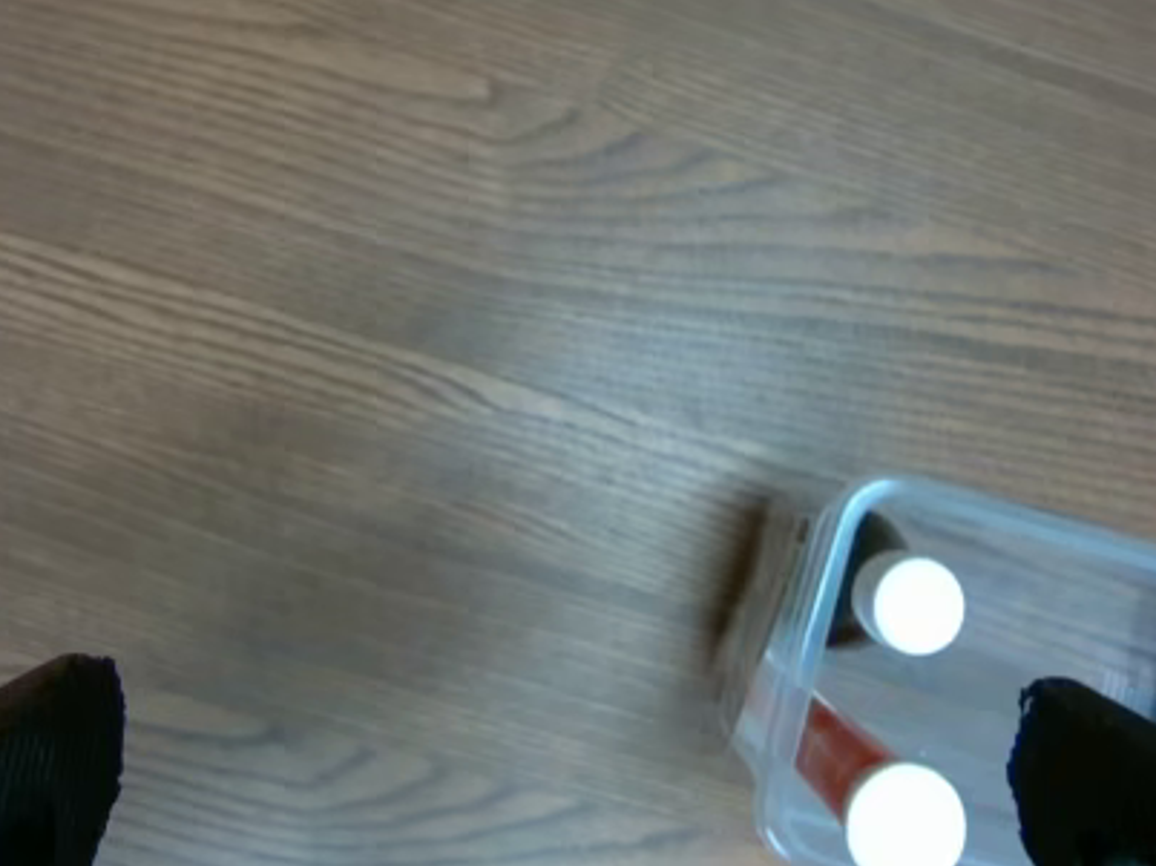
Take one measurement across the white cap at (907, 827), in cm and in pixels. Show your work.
Actual size ≈ 3.4 cm
Edge pixels: (846, 827), (964, 827)
Size in the image = 964 - 846 = 118 px
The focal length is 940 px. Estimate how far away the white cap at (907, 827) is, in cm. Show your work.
Distance from the camera = focal length · actual size / size in the image = 940 · 3.4 / 118 = 27.1 cm
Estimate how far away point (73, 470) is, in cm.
37.7
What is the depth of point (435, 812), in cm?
38.4
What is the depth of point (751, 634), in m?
0.40
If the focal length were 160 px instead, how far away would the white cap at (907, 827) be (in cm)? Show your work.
Distance from the camera = focal length · actual size / size in the image = 160 · 3.4 / 118 = 4.6 cm
